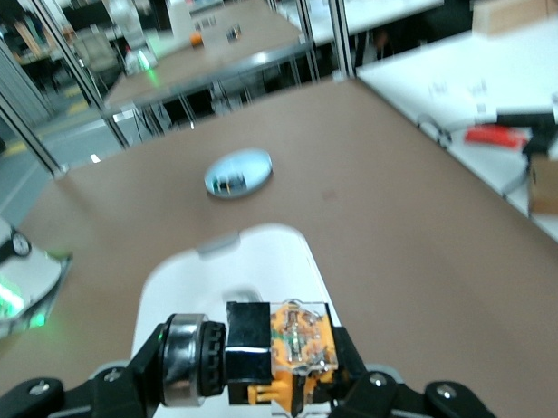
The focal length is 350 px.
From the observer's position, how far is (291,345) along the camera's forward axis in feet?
0.428

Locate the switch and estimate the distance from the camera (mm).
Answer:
(277, 354), 126 mm

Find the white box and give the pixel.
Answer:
(232,284)

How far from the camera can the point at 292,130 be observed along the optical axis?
1.079 m

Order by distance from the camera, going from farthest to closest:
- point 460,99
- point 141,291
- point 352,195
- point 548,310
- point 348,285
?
point 460,99
point 352,195
point 141,291
point 348,285
point 548,310

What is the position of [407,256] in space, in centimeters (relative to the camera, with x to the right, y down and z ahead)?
(22.0, 8.2, 59.9)

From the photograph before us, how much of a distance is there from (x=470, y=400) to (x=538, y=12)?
1.573m

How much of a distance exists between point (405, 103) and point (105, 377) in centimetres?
106.5

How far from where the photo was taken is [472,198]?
26.07 inches

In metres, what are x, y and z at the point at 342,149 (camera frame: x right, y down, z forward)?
(0.166, -0.155, 0.918)

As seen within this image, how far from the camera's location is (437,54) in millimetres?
1230

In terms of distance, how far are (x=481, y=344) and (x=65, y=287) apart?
32.20 inches

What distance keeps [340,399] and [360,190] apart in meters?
0.672

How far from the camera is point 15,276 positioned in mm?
715

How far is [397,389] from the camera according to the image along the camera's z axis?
0.108 m

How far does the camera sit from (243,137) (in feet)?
3.728

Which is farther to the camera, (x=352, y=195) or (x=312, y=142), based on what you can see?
(x=312, y=142)

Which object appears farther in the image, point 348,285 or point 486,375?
point 348,285

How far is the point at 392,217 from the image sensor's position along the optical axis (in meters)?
0.680
